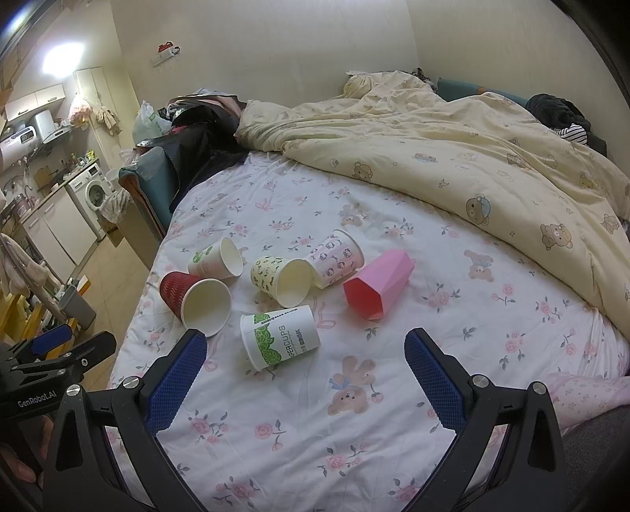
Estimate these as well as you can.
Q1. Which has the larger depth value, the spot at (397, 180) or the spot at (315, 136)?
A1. The spot at (315, 136), I'd say.

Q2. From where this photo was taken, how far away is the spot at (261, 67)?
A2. Roughly 118.5 centimeters.

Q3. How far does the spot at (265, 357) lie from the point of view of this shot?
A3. It's roughly 25.1 centimeters from the lens.

